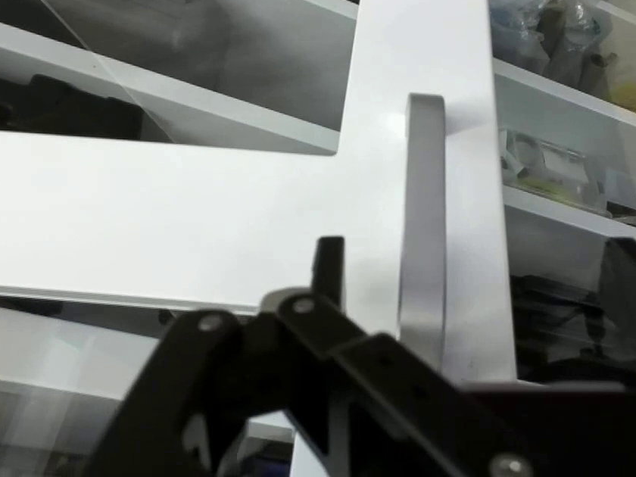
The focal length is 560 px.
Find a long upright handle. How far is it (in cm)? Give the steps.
Position in the image: (425, 227)
Edges: (404, 231), (446, 232)
Size in the image = sqrt((446 - 404)**2 + (232 - 231)**2) = 42 px
Physical size ~ 1.2 cm
Distance = focal length * physical size / size in the image = 560 * 1.2 / 42 = 16.0 cm
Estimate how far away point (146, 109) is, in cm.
50.6
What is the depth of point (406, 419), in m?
0.080
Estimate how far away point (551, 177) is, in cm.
77.5
